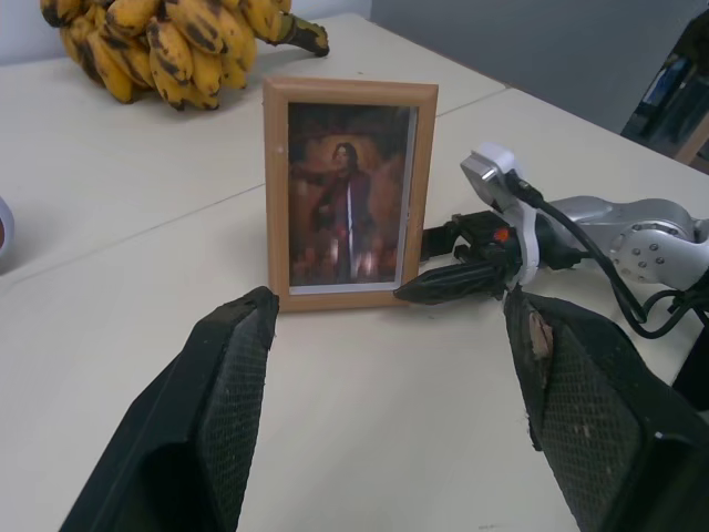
Prompt: Length of the straight line joining the surface at (567, 304) and the surface at (384, 285)?
a. 11.2 cm
b. 25.6 cm
c. 17.0 cm
Response: b

Prompt: Which sits further from the lens, the surface at (561, 410) or the surface at (41, 268)?
a. the surface at (41, 268)
b. the surface at (561, 410)
Response: a

Prompt: distance camera the surface at (567, 304)
a. 4.6 cm
b. 16.1 cm
c. 8.6 cm
Response: c

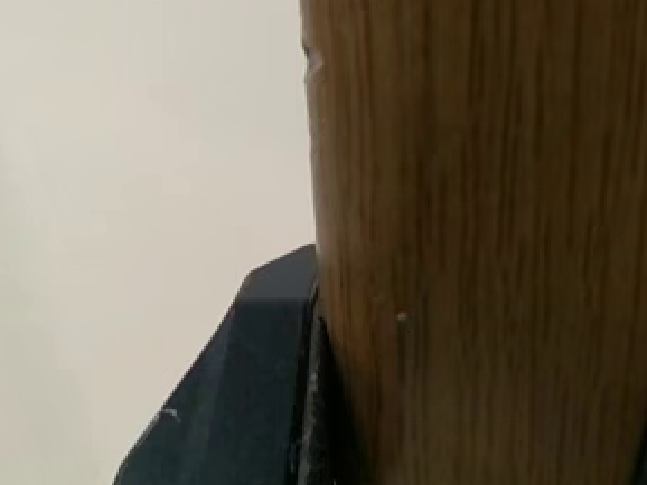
Prompt: Length of the straight line joining the surface at (641, 309) and the surface at (587, 419)?
Response: 1.2 cm

Prompt: distance camera the surface at (536, 184)
a. 0.9 cm
b. 3.2 cm
c. 6.1 cm
d. 1.7 cm
Response: c

